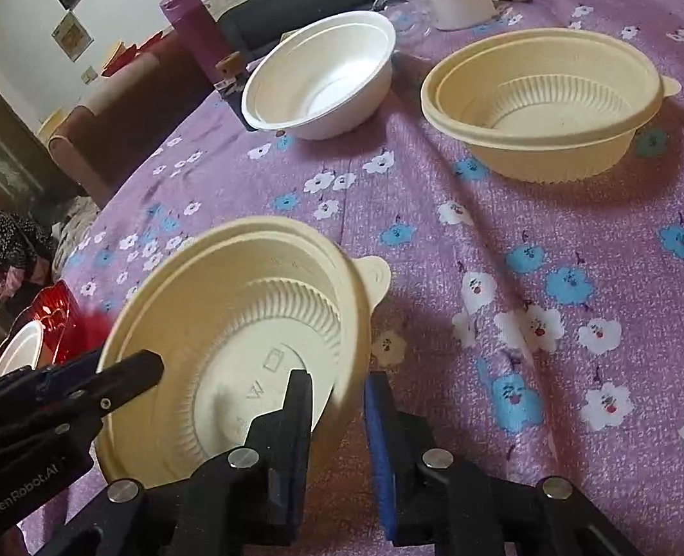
What's the distance to the spot at (101, 158) from the camera position? Answer in cm. Just the number.

122.9

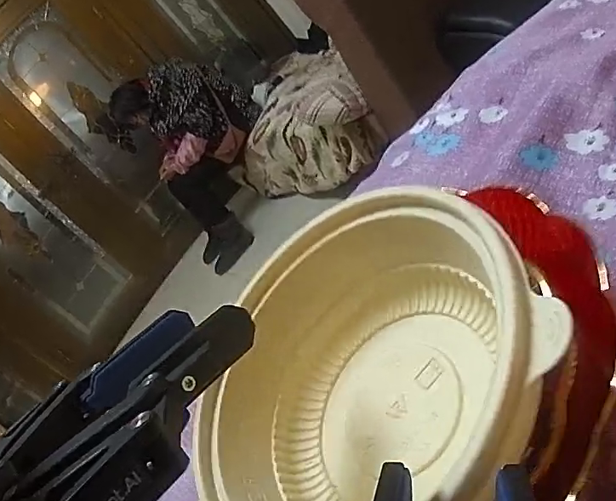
What's the distance to the spot at (231, 341) from the camera position? Answer in cm. Just the number.

18.4

